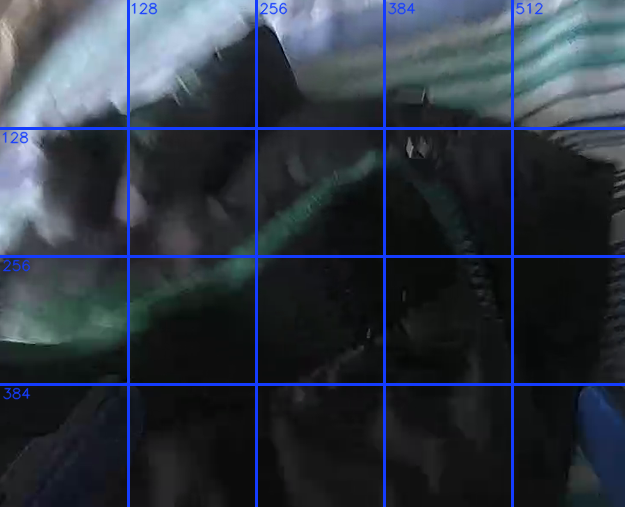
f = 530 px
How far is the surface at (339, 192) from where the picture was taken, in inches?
7.1
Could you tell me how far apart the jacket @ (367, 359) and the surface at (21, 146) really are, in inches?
21.5
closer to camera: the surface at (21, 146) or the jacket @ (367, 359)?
jacket @ (367, 359)
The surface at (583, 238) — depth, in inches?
6.6
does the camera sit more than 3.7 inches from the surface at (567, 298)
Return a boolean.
True
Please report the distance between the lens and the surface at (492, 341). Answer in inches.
6.2
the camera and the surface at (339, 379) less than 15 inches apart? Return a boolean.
True
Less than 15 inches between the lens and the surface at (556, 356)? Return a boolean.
True
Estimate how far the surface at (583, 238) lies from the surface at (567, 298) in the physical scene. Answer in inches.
0.9
